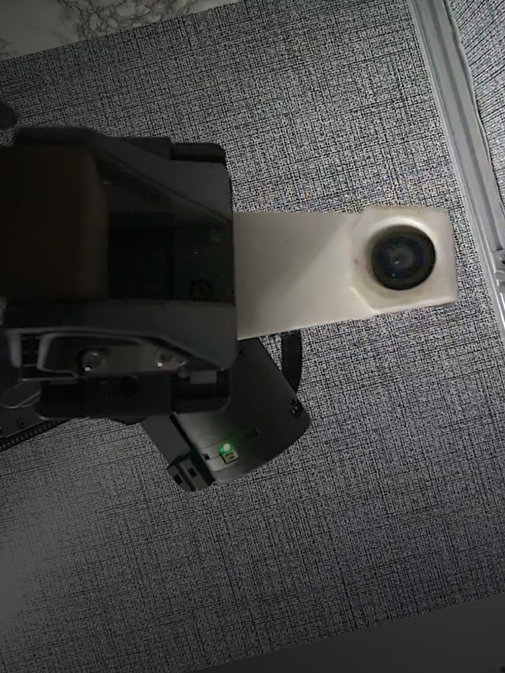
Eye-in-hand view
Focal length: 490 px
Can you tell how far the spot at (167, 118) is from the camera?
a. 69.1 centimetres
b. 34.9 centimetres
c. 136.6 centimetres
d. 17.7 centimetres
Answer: a.
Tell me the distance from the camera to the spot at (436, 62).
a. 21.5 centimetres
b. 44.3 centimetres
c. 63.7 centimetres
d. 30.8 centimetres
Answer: c.
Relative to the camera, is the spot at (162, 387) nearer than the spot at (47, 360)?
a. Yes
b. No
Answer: b.
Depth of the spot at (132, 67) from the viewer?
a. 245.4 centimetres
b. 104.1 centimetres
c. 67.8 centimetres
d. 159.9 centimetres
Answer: c.
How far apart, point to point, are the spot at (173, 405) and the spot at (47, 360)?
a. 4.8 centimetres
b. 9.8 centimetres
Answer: a.
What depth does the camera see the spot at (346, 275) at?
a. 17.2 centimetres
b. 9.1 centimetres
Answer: a.
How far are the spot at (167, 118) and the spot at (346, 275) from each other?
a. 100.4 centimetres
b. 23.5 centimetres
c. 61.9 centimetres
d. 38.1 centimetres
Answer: c.
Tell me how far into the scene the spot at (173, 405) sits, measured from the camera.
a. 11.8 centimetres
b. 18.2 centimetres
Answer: b.
